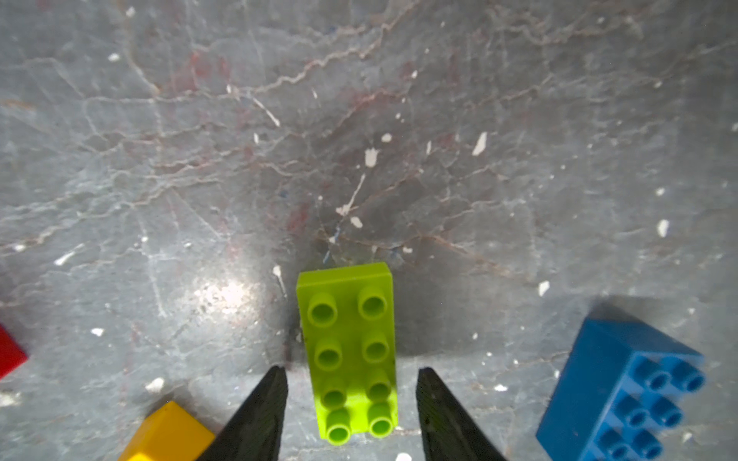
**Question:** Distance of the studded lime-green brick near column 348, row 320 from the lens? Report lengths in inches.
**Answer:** Somewhere near 3.2 inches.

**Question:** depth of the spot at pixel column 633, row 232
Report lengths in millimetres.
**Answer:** Around 101 millimetres.

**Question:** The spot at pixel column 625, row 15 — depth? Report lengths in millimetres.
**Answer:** Roughly 79 millimetres from the viewpoint.

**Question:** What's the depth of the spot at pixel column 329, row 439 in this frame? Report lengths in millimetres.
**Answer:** Its depth is about 92 millimetres.

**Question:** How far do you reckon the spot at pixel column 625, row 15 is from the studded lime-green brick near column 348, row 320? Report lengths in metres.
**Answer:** About 0.123 metres apart.

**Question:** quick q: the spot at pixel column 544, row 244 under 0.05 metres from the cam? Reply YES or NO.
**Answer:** NO

